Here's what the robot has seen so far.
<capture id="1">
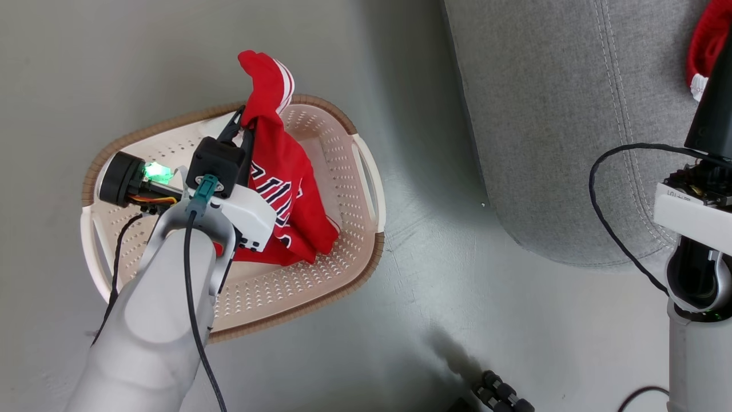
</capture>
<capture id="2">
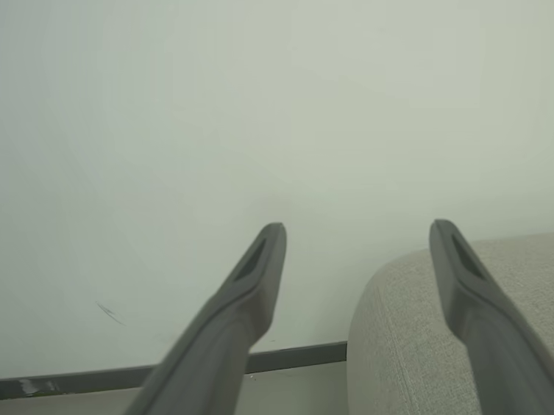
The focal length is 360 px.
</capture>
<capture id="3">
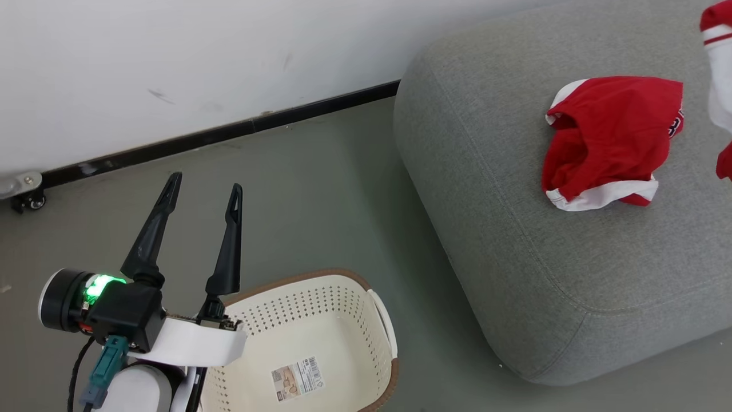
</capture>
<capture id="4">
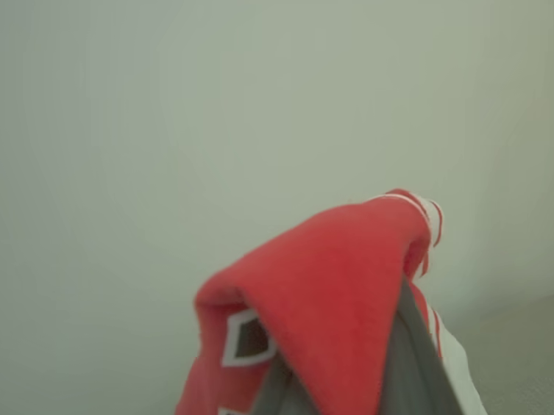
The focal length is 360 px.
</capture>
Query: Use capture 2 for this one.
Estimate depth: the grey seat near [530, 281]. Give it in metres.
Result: 0.31
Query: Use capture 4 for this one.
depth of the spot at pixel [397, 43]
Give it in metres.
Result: 0.72
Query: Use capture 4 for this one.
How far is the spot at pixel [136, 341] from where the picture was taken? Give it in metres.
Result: 0.71
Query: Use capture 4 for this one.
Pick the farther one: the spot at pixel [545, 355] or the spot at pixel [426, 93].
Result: spot at pixel [426, 93]
